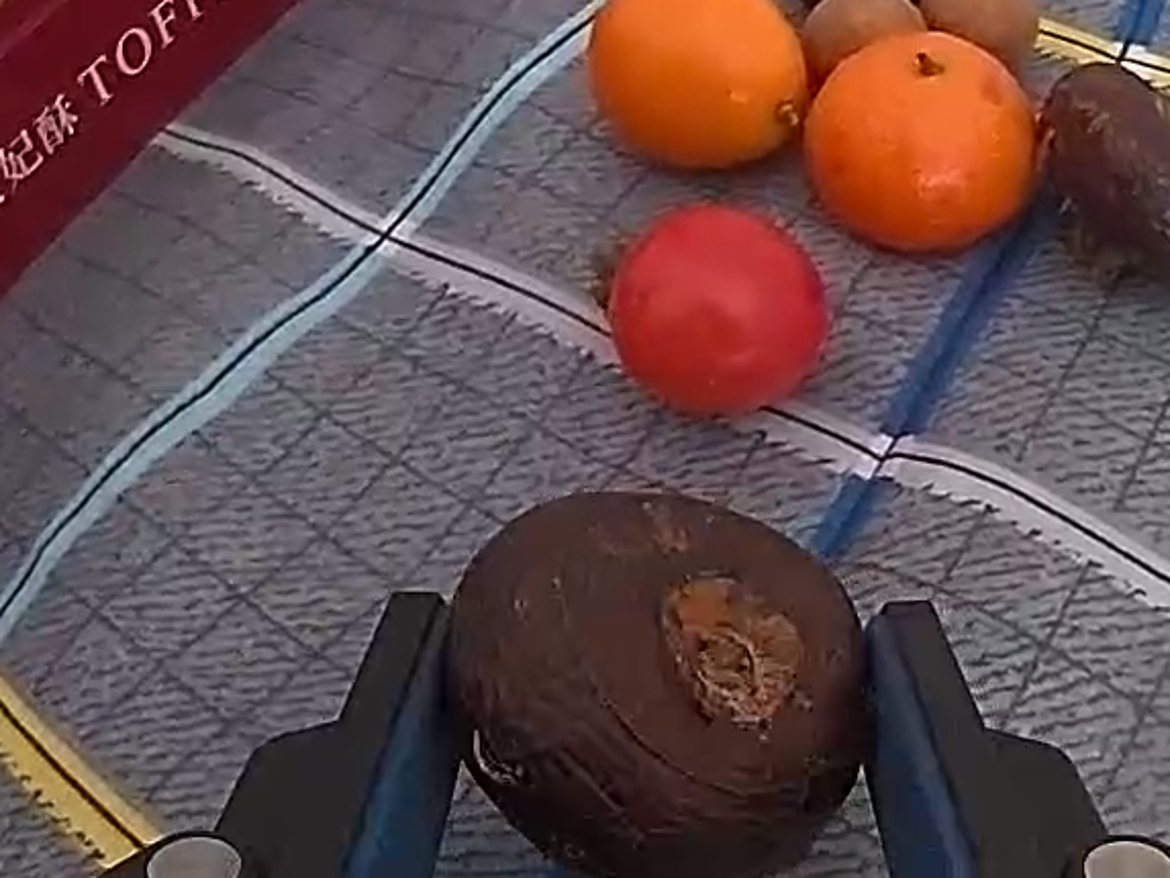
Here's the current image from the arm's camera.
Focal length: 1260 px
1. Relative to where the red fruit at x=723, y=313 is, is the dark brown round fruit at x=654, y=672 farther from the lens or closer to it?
Closer
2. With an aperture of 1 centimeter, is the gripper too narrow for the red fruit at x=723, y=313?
Yes
